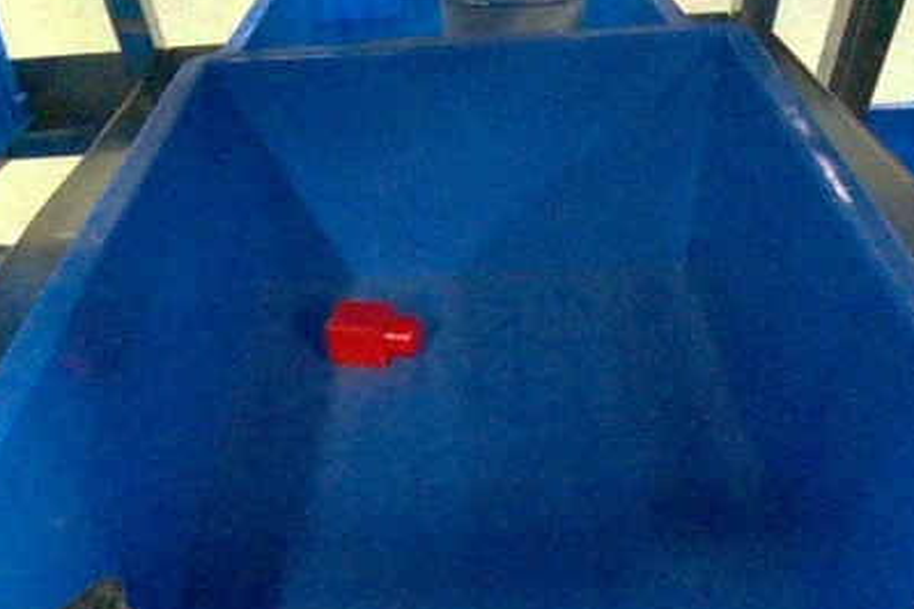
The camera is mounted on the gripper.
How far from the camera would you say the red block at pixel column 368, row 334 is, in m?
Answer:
~0.596 m
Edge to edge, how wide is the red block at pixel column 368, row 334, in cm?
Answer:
~6.4 cm
